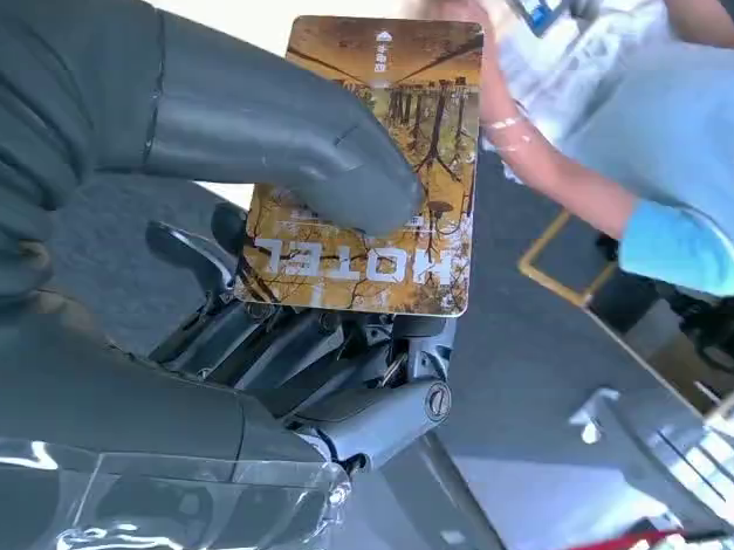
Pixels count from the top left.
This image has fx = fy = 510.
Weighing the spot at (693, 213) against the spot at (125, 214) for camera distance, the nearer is the spot at (693, 213).
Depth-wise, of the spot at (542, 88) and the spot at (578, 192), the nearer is the spot at (578, 192).
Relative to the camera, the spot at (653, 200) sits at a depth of 70.8 centimetres.
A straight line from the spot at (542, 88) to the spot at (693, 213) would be 32.1 centimetres long.
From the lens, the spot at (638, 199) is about 69.8 centimetres away.
